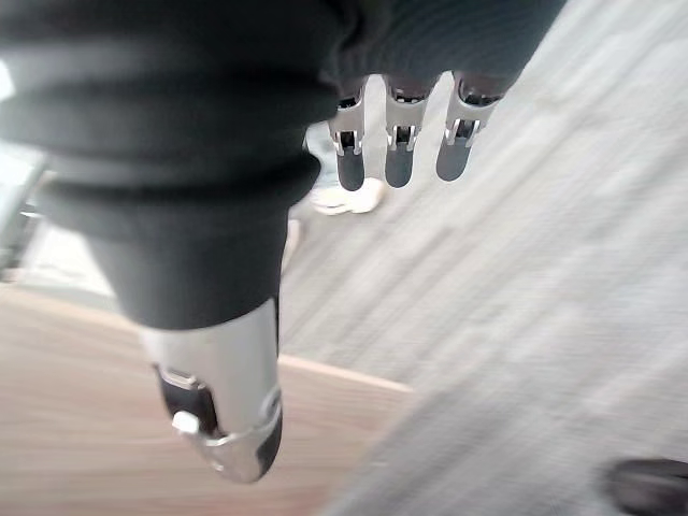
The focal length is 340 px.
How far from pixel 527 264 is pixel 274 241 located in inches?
30.94

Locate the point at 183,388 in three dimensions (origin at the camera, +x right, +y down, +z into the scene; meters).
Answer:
(-0.036, 0.028, 0.085)

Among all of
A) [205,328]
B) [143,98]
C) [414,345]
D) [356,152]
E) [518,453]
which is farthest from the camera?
[414,345]

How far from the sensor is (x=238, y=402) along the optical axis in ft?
0.294

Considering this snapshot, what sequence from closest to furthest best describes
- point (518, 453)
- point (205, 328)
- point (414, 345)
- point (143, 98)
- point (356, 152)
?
point (143, 98)
point (205, 328)
point (356, 152)
point (518, 453)
point (414, 345)

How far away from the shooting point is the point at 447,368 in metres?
0.744

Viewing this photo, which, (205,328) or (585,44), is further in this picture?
(585,44)

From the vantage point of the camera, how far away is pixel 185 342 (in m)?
0.077

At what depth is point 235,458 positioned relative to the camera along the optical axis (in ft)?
0.330

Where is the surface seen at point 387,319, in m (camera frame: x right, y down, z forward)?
(0.156, 0.119, 0.886)

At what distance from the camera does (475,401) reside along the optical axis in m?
0.685

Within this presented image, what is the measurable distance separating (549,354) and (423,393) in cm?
26.5

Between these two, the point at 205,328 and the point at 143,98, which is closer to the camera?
the point at 143,98

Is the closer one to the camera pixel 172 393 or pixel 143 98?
pixel 143 98

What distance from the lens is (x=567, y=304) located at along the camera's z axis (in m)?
0.651

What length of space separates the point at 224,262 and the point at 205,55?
0.035 m

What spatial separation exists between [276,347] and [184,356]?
0.024 metres

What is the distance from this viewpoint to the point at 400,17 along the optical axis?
0.064 meters

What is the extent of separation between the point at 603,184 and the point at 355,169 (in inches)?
30.33

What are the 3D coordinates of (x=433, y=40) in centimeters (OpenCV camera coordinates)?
(2.2, -4.8, 7.0)

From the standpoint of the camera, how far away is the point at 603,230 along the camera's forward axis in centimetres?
66.5

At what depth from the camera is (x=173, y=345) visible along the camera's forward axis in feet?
0.254

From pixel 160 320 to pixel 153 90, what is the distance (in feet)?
0.149
